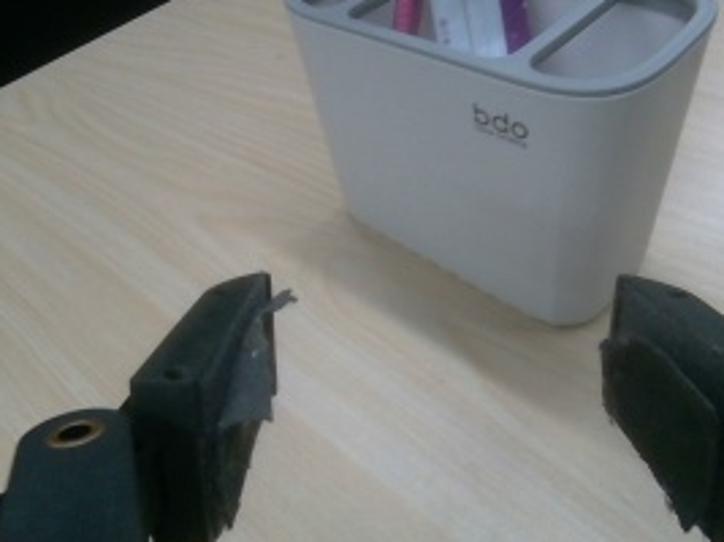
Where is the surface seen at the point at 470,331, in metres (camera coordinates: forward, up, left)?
(0.245, -0.026, -0.046)

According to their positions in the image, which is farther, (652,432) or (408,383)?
(408,383)

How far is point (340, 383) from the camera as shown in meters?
0.240

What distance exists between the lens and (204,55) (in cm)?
46.3

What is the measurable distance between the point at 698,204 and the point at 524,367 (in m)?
0.126

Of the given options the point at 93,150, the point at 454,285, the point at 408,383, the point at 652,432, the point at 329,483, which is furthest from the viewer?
the point at 93,150

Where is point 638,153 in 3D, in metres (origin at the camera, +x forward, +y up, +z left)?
(0.175, 0.036, -0.084)

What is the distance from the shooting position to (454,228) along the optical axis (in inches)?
9.32

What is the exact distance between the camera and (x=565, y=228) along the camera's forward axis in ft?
0.637

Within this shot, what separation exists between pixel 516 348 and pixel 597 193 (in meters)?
0.079

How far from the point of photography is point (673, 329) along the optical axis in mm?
79

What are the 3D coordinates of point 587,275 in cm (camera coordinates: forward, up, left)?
(21.2, -0.2, -8.3)

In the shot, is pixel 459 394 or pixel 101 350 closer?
pixel 459 394

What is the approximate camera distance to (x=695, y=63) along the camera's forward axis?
6.69 inches

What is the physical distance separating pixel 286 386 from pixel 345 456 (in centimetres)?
4.2

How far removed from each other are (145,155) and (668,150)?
0.306 metres

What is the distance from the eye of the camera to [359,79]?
0.218m

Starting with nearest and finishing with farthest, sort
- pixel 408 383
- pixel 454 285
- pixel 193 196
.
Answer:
pixel 408 383
pixel 454 285
pixel 193 196

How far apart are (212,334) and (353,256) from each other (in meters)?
0.209

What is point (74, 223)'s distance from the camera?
34.3cm

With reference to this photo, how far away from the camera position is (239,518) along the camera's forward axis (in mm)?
209

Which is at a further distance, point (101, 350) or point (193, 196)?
point (193, 196)

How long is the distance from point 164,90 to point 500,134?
1.072 ft
